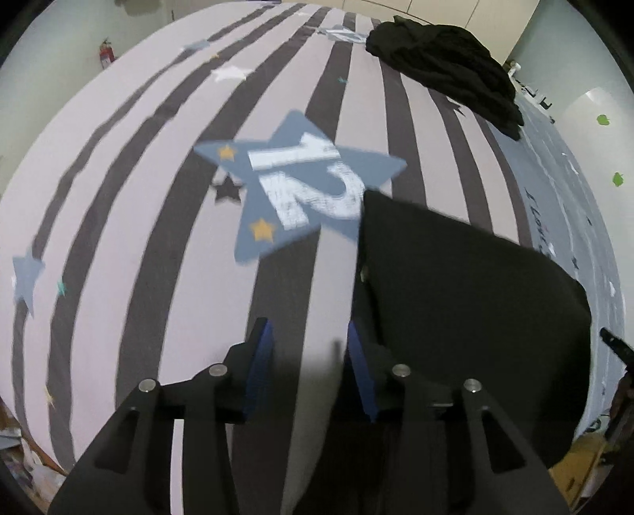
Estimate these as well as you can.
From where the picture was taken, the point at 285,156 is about 17.7 cm away.
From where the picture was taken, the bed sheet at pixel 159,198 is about 14.5 cm away.
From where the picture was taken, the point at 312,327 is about 13.3 cm away.
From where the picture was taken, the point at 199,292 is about 12.8 cm away.
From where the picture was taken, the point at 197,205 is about 14.8 cm away.
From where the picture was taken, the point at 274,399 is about 11.3 cm away.
